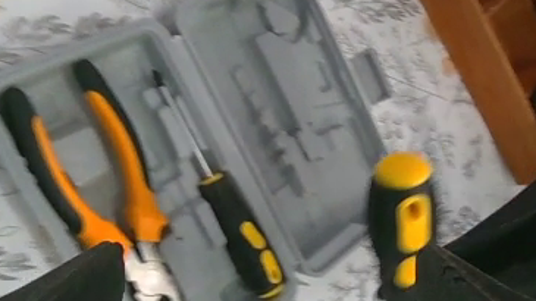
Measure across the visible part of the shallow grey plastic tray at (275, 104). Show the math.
Actual span ≈ 19.7 cm
Edge pixels: (131, 23), (297, 292)
Span in the image = √((297 − 131)² + (292 − 23)²) = 316 px
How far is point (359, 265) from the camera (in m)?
0.443
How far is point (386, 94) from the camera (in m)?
0.425
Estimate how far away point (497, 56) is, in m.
0.514
